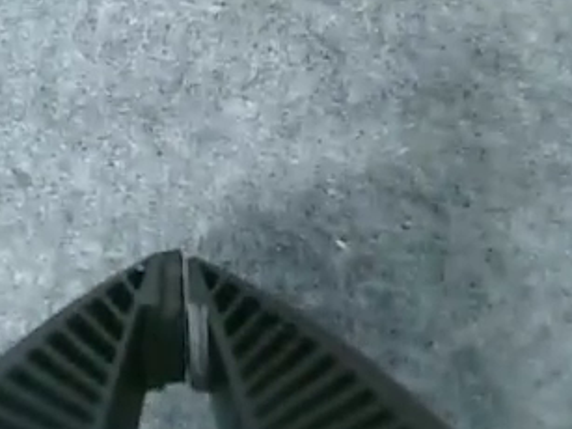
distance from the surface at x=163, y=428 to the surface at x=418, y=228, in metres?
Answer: 0.066 m
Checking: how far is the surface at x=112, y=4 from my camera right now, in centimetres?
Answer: 19.3 cm
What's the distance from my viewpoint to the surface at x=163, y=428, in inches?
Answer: 6.5 in
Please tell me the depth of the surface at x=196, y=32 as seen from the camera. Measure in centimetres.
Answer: 19.2 cm
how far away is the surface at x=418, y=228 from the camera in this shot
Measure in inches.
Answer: 7.1 in
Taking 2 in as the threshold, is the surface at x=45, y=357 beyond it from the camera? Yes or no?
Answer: yes
